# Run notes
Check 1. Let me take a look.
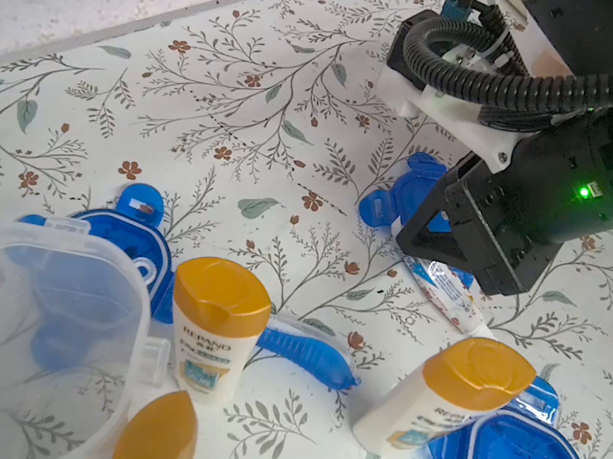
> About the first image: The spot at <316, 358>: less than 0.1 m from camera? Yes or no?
no
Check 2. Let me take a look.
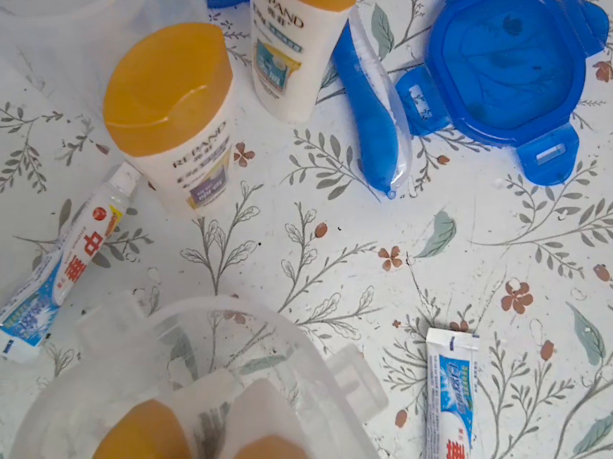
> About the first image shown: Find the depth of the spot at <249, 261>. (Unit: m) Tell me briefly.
Looks like 0.328 m.
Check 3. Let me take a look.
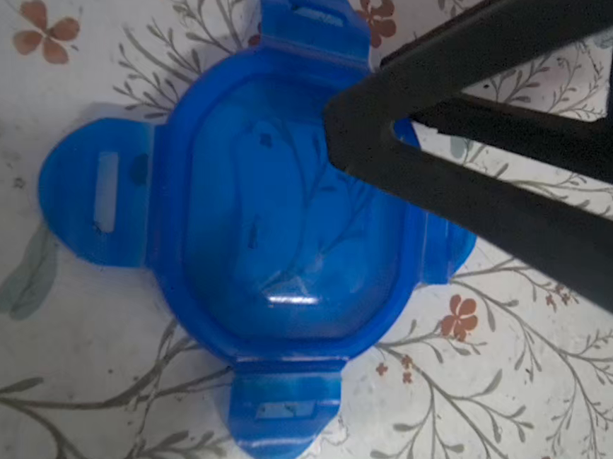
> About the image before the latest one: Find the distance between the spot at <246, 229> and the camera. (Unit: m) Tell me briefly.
Roughly 0.243 m.
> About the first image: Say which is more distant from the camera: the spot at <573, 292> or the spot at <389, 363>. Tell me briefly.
It would be the spot at <573, 292>.
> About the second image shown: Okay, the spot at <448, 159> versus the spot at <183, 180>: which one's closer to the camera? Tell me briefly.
That would be the spot at <183, 180>.
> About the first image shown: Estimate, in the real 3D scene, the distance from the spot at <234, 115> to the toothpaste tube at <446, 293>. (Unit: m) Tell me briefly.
Looks like 0.215 m.
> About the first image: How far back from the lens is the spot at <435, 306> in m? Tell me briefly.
Depth: 0.343 m.
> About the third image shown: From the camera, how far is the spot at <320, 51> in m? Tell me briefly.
It's 0.128 m away.
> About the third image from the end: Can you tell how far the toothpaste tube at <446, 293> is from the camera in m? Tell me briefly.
The camera is 0.349 m from the toothpaste tube at <446, 293>.
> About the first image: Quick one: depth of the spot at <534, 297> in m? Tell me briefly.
0.376 m, roughly.
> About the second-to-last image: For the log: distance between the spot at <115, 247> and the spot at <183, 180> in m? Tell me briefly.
Just about 0.081 m.
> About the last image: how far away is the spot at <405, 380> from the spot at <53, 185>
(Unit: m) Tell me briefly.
Looks like 0.111 m.
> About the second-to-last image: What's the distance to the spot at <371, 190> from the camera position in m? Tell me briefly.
Its depth is about 0.252 m.
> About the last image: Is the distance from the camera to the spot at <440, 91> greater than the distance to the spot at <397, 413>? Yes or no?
no
